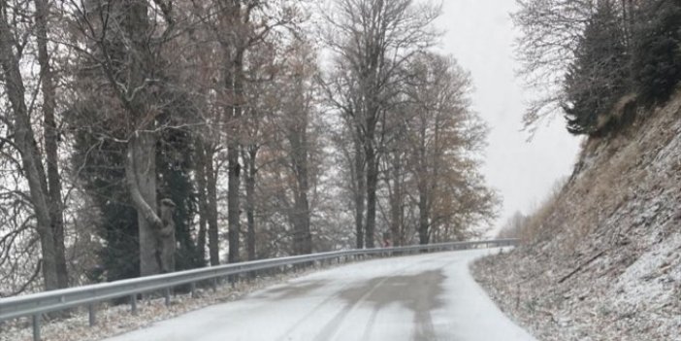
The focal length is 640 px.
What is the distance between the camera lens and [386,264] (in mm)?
27625

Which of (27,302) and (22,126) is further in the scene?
(22,126)

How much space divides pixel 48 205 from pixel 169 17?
649cm

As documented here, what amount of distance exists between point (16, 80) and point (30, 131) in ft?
4.43

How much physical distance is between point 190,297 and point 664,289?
36.0 ft

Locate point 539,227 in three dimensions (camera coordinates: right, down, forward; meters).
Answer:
(7.28, 2.09, 23.44)

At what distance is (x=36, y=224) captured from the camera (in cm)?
1809

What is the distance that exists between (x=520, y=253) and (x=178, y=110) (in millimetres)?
12406

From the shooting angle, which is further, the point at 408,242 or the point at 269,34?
the point at 408,242

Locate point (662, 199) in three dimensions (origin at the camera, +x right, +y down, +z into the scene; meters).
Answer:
(5.86, 0.53, 11.70)

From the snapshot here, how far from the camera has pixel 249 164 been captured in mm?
33719

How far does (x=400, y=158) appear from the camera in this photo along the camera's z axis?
42656mm

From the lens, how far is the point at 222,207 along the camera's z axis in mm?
37156

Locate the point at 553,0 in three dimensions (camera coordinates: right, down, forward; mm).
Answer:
(6695, -5338, 20188)

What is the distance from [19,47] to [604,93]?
17.3 m

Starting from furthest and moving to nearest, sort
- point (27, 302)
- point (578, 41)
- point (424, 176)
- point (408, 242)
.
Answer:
1. point (408, 242)
2. point (424, 176)
3. point (578, 41)
4. point (27, 302)

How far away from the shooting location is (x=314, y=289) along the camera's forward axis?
54.1 feet

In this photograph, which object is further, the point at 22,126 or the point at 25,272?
the point at 25,272

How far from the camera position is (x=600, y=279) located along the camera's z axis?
1104cm

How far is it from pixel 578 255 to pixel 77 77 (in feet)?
42.2

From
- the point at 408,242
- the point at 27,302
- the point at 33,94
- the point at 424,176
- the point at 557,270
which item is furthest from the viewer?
the point at 408,242

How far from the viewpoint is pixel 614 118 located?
20562 millimetres

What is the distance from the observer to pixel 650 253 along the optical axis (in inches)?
404
